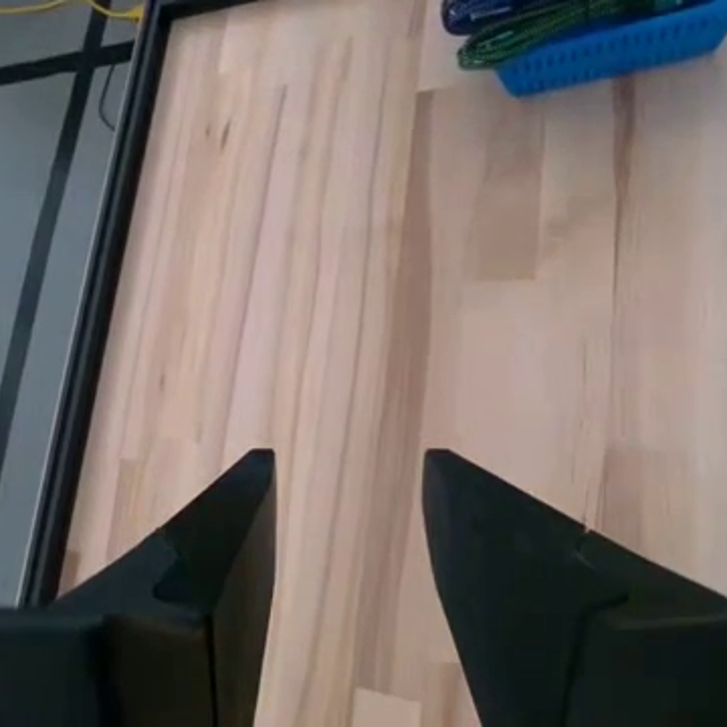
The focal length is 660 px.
What's the left-right and up-down distance between where the gripper is pointing and the blue basket @ (667, 39)? right 21.0 centimetres, then up 10.8 centimetres
How far forward, along the gripper's axis, is the blue basket @ (667, 39) from the tips of the jaws? around 33.3 centimetres
